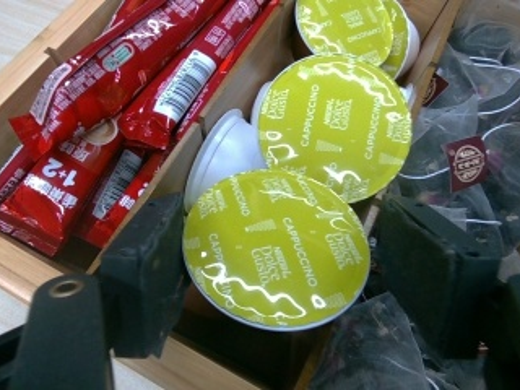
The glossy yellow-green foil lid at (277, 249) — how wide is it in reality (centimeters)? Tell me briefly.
4.3 cm, roughly.
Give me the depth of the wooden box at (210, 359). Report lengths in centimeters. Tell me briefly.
It's roughly 9.9 cm from the lens.
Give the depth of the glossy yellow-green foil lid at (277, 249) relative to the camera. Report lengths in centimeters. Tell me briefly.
Its depth is about 8.1 cm.
